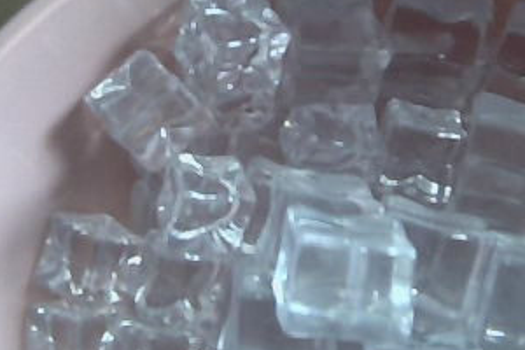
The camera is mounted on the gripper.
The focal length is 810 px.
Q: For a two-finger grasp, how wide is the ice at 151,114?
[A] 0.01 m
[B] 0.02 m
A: [B]
